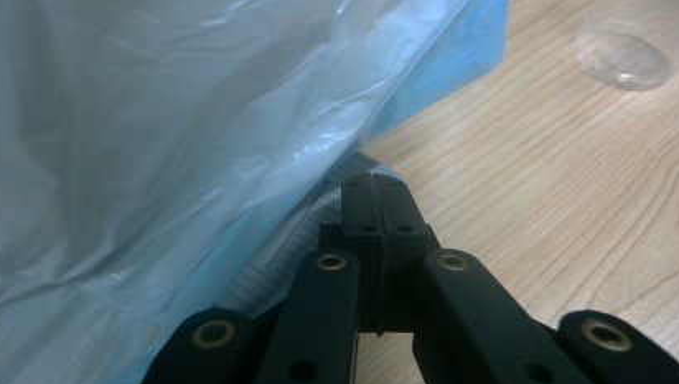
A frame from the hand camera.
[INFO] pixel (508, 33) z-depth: 0.201 meters
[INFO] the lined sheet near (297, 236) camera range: 0.097 meters
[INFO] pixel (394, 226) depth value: 0.079 meters
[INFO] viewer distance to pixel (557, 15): 0.209 meters
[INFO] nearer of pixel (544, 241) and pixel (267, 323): Pixel (267, 323)
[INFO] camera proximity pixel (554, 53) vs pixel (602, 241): Pixel (602, 241)
